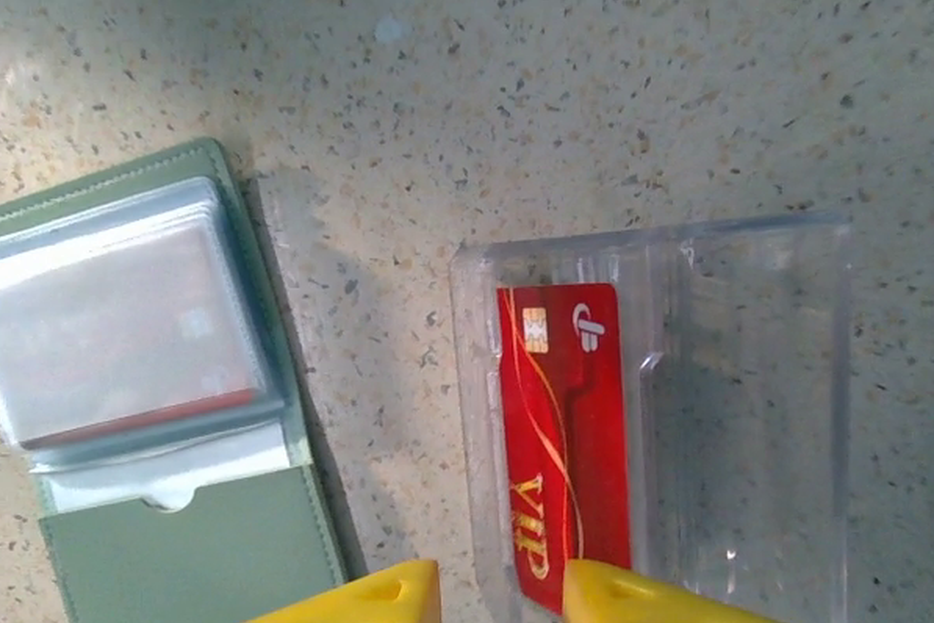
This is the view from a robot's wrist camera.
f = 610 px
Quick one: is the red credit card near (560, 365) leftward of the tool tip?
No

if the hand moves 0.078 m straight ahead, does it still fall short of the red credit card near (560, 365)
No

